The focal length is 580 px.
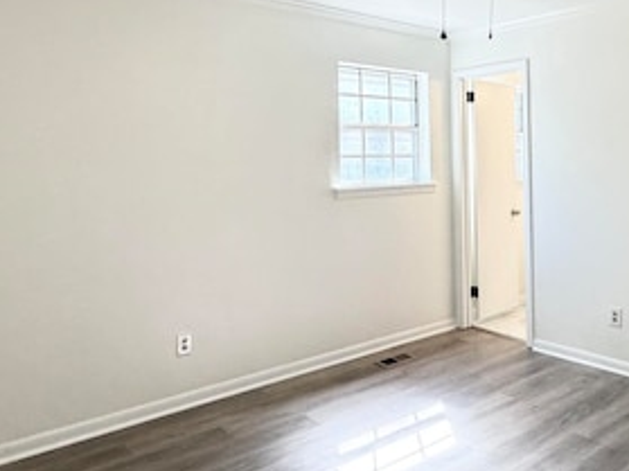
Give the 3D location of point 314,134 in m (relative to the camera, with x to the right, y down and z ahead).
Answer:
(0.03, -0.71, 3.93)

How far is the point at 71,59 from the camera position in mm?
3093

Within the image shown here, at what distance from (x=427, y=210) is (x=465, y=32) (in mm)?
1480

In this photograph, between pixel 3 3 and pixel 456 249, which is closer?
pixel 3 3

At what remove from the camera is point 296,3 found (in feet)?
12.1

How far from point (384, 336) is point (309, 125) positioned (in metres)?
1.68

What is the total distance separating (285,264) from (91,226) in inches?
47.1

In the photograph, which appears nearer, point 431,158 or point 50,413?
point 50,413

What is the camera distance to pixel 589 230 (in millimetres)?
3768

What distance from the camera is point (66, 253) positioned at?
3.21 metres

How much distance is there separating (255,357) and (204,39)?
198 centimetres

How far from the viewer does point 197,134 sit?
3.51m

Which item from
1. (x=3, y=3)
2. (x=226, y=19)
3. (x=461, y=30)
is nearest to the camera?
(x=3, y=3)

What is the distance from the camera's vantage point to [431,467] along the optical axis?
2.76 meters

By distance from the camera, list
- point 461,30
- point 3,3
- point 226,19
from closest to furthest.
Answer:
point 3,3 < point 226,19 < point 461,30

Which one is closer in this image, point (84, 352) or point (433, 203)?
point (84, 352)

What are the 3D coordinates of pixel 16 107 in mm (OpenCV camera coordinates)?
(-1407, -655, 3001)

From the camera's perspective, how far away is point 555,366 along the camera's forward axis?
389 centimetres

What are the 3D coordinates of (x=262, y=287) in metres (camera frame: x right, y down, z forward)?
(-0.28, 0.29, 3.84)

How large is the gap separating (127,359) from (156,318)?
246 millimetres

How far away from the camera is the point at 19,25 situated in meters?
2.95

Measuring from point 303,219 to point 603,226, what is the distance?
2.01 m

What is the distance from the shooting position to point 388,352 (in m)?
4.36
